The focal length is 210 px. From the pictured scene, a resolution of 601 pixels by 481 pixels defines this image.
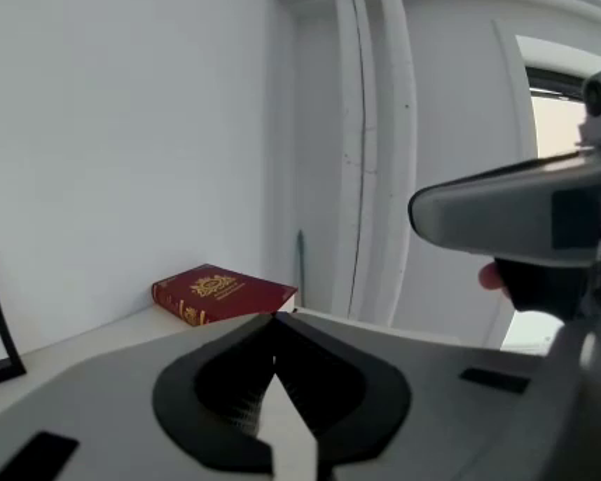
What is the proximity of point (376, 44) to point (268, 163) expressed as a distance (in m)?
0.679

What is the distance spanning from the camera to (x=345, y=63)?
65.5cm

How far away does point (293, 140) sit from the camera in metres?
0.963

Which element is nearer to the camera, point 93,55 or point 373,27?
point 93,55

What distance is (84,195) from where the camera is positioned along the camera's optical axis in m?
0.241

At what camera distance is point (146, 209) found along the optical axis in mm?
362

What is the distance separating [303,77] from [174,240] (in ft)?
3.304

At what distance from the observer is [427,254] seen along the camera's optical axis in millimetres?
898

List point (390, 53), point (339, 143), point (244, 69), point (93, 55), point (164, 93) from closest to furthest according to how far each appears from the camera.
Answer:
point (93, 55) < point (164, 93) < point (244, 69) < point (390, 53) < point (339, 143)

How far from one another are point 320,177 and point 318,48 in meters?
0.694

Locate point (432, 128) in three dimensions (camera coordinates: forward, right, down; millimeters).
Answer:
(773, 587, -457)

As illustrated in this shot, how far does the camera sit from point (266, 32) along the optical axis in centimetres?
60.6

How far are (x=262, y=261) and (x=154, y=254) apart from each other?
486 millimetres

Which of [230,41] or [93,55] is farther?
[230,41]

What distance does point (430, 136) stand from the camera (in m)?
0.786

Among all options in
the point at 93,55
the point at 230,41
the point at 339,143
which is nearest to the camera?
the point at 93,55

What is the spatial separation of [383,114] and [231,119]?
0.556 meters

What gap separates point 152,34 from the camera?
246 millimetres

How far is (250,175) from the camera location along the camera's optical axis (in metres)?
0.686

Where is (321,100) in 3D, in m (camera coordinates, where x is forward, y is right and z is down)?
(0.904, 0.123, -0.684)

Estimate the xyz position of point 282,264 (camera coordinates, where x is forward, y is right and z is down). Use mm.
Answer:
(1032, -87, 117)

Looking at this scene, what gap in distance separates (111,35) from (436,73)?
45.53 inches

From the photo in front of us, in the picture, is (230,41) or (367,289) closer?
(230,41)
